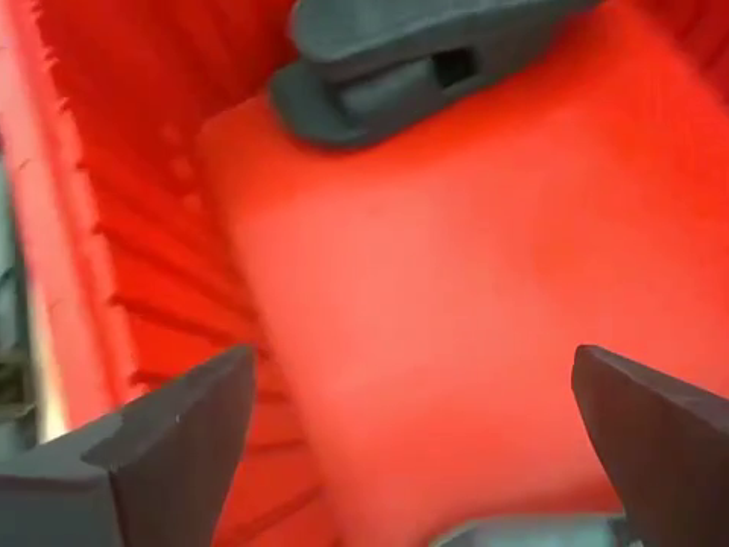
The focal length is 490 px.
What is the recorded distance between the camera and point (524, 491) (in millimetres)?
279

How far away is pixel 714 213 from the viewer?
303 millimetres

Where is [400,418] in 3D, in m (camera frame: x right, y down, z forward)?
(0.022, 0.089, 0.302)

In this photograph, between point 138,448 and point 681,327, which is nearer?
point 138,448

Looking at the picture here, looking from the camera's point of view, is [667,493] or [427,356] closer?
[667,493]

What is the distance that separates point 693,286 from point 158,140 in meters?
0.347

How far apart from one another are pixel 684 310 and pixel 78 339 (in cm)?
31.6

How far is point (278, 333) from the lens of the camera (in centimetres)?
33.0

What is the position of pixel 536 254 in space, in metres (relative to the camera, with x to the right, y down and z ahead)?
(0.112, -0.012, 0.316)

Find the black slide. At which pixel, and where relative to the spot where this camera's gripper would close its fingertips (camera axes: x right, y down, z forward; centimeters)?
(410,61), offset (1.9, -16.4, 22.7)

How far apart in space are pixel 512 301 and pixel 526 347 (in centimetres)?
3.0

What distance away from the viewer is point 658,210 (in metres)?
0.310

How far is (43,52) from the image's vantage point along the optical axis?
0.230 meters

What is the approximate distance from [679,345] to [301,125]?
285 mm

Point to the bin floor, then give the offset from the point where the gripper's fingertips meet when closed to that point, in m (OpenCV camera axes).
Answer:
[418,441], offset (0.020, 0.082, 0.187)

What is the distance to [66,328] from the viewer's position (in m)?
0.176

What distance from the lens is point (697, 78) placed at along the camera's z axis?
0.331 meters

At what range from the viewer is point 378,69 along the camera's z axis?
0.333m
